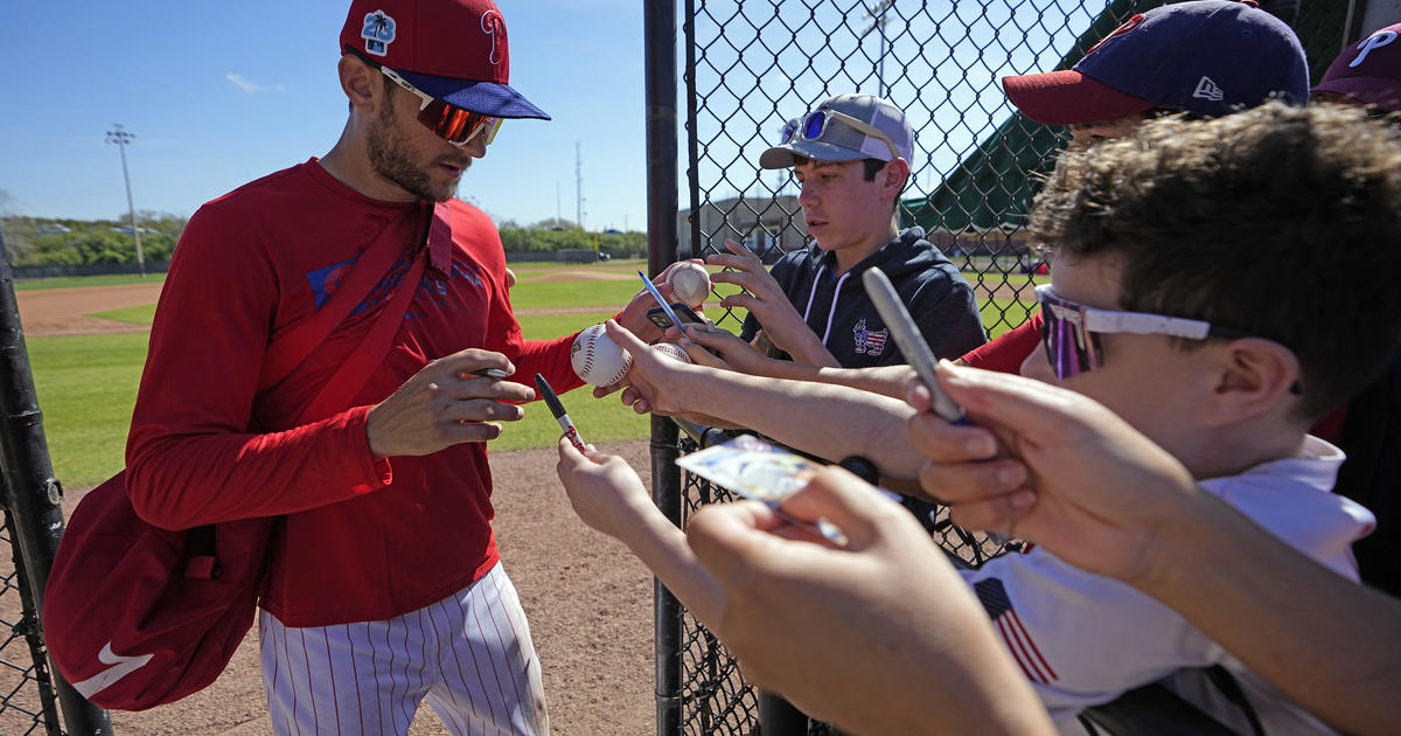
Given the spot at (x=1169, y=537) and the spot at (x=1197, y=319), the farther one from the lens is the spot at (x=1197, y=319).
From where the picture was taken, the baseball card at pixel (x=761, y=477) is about 12.4 in away.
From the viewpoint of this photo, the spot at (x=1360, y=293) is 12.9 in away.
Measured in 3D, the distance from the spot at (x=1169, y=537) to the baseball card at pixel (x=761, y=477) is 5.6 in.
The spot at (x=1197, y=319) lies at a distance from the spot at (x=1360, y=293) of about 2.3 in.
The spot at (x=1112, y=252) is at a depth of 14.1 in.
